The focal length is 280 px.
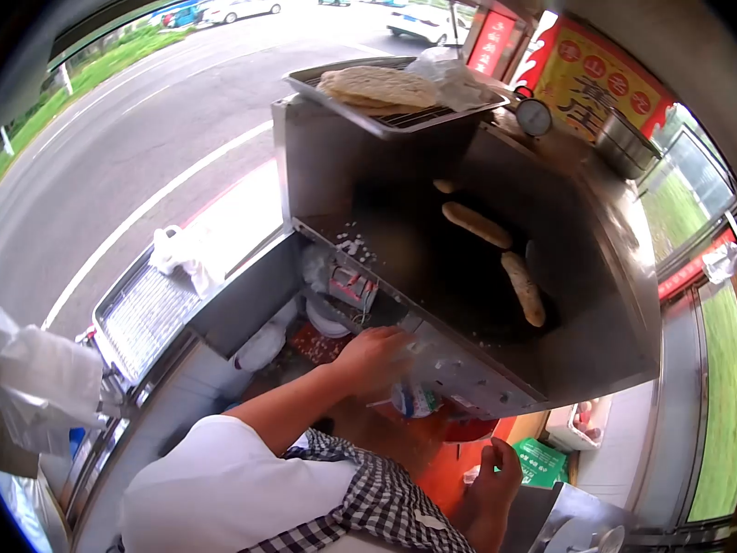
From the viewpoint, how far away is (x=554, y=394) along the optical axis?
0.570m

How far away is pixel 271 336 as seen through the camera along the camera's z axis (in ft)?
3.385

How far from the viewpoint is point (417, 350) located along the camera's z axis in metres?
0.864

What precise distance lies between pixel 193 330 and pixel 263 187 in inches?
28.38

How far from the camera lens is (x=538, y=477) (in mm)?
1144

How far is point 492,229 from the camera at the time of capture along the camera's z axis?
75.4 centimetres

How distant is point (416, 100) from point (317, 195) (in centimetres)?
38.6

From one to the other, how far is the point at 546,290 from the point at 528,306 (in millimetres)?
115

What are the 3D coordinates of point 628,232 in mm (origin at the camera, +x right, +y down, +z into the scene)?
(630, -122, 469)

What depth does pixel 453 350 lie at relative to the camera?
2.283 feet

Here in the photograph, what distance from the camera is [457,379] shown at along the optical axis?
2.588 ft

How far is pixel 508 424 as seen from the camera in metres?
1.497

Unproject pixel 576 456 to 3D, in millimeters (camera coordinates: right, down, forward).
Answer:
(1351, 1161, 1196)

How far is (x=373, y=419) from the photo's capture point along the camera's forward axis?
1.210m

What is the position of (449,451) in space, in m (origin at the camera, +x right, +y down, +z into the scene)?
(0.450, 0.977, 1.328)

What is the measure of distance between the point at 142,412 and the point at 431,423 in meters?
1.211

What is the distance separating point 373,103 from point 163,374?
870 millimetres
